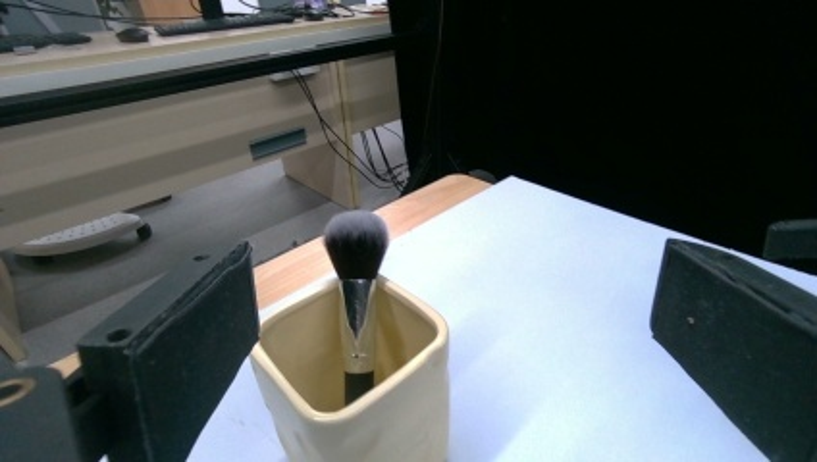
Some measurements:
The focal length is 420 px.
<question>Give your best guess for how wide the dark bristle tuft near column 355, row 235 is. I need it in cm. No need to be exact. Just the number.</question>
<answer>3</answer>
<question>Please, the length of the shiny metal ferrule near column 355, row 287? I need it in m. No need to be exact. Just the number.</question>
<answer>0.05</answer>
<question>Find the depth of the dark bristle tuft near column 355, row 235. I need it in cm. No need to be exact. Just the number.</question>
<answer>22</answer>
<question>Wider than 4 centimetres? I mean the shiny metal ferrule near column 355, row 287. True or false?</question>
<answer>False.</answer>
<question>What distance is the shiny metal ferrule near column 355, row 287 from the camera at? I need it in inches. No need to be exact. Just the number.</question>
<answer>9</answer>
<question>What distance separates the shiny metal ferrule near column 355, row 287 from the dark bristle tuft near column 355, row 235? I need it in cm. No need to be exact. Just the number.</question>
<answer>3</answer>
